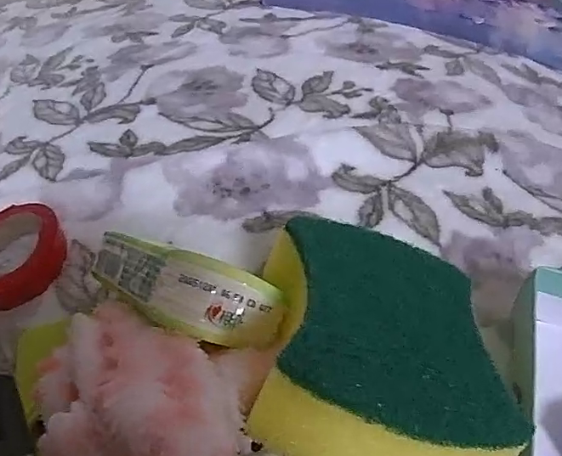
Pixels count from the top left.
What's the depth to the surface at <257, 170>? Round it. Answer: 27 centimetres.
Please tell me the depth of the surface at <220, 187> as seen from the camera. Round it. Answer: 27 centimetres.
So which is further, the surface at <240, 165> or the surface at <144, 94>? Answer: The surface at <144, 94>.
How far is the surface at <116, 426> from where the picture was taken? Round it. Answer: 11 centimetres.
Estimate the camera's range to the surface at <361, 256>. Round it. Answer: 18 centimetres.
